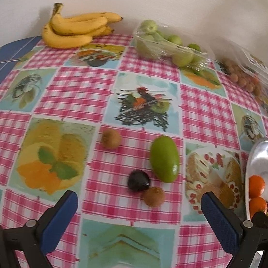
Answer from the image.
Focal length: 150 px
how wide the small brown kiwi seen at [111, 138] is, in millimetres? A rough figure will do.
I'd estimate 26 mm.

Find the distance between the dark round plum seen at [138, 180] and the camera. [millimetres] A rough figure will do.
The dark round plum seen at [138, 180] sits about 160 mm away.

